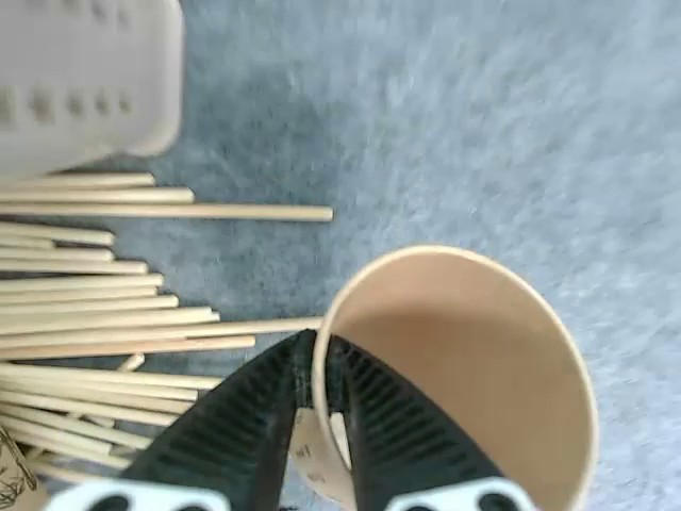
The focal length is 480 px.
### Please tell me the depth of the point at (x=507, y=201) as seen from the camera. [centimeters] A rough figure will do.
22

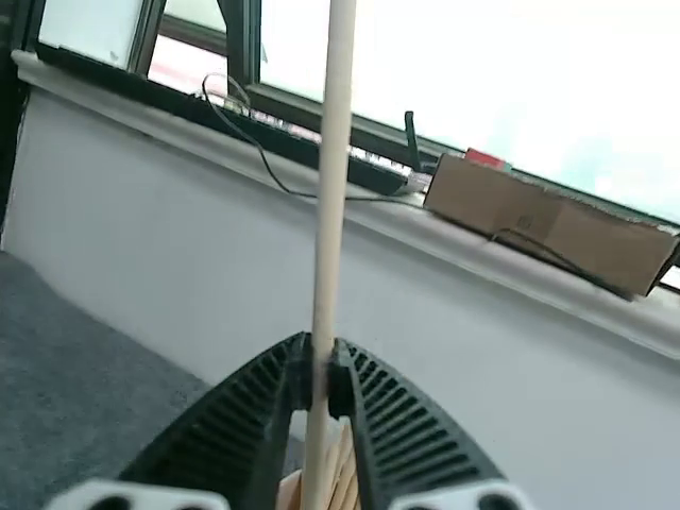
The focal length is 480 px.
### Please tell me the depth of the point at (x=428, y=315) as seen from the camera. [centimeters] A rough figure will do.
43

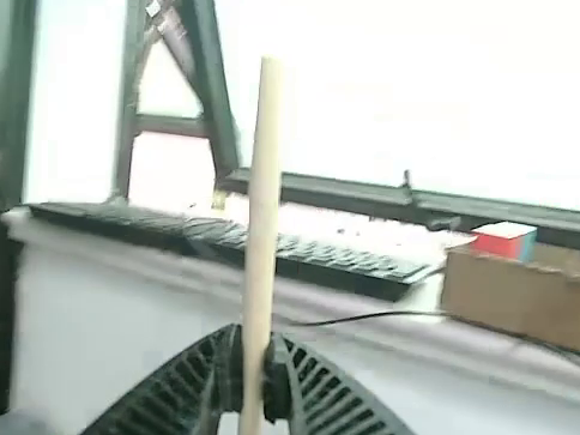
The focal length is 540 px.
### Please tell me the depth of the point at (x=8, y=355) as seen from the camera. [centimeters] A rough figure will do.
68

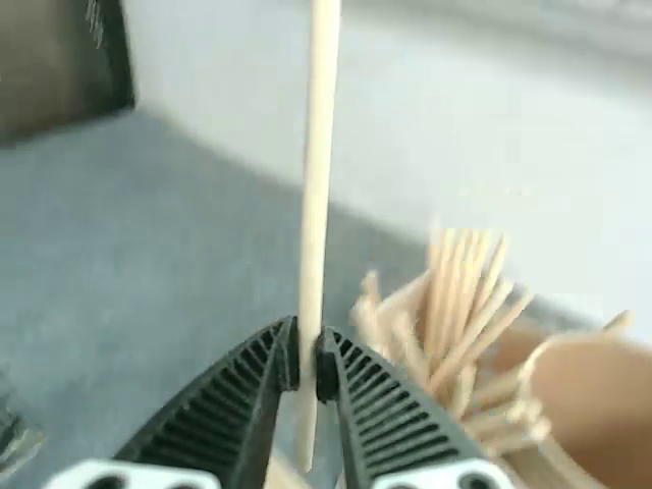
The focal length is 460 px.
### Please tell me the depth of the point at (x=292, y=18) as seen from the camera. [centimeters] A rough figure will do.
47

